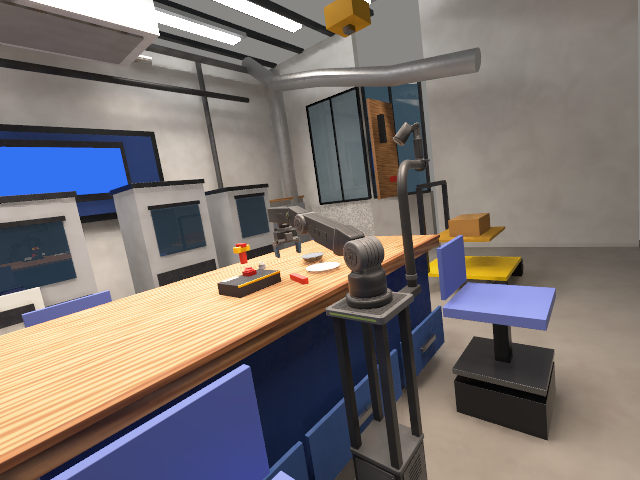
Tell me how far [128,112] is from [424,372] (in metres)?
5.794

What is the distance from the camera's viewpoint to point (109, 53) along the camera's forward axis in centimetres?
423.5

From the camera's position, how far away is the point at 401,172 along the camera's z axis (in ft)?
3.402

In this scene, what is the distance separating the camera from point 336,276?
1.488 meters

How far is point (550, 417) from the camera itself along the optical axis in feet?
5.074

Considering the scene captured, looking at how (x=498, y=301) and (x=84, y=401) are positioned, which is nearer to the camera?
(x=84, y=401)

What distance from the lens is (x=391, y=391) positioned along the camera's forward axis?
2.819 feet

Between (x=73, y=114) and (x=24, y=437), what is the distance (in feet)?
18.308

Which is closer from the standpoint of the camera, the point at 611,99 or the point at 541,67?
the point at 611,99

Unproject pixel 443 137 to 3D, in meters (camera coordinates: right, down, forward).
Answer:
(2.032, -1.687, 5.329)

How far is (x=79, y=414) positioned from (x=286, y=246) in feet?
19.477

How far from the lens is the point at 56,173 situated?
4366 millimetres

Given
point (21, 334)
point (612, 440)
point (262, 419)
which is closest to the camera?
point (262, 419)

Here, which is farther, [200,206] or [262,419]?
[200,206]

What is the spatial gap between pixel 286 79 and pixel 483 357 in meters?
5.615

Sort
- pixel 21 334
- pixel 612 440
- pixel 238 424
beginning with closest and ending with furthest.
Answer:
pixel 238 424 < pixel 21 334 < pixel 612 440

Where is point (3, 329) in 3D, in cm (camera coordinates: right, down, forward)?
(-276.5, 78.2, 282.9)

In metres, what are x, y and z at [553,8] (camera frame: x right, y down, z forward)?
(3.000, -2.975, 4.162)

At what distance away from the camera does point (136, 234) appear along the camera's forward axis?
13.075ft

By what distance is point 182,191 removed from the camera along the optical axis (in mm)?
4228

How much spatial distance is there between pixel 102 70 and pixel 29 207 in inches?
124.73

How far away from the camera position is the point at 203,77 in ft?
20.801

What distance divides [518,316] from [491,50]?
4756 millimetres
